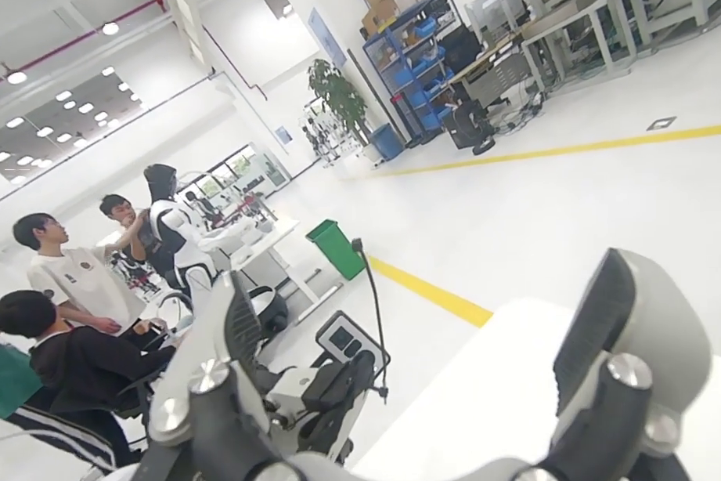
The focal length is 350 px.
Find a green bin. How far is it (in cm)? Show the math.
Location: (326, 236)
Edge pixels: (317, 226), (360, 271)
Span in the image = sqrt((360 - 317)^2 + (271 - 226)^2) = 62 px
Physical span: about 49.8 cm
Depth = focal length * physical span / span in the image = 350 * 49.8 / 62 = 281.1 cm
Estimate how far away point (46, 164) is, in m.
5.177
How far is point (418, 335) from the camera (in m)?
1.782
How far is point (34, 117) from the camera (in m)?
5.036
